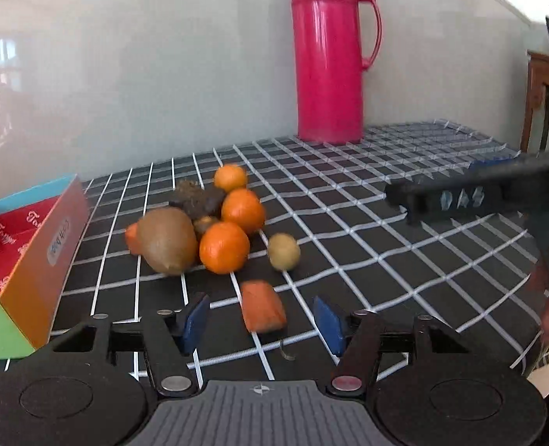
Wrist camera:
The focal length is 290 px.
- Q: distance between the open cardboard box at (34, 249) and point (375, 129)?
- They're about 664 mm apart.
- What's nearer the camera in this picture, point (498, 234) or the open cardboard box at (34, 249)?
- The open cardboard box at (34, 249) is nearer.
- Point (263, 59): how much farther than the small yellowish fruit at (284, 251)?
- by 302 mm
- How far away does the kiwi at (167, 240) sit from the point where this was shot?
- I'd estimate 209 mm.
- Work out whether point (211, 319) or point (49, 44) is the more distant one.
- Point (49, 44) is further.
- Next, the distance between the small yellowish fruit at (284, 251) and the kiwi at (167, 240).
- Roughly 89 mm in a straight line.
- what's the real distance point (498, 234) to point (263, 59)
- About 510 mm apart.
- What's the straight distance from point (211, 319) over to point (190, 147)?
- It comes to 442 mm.
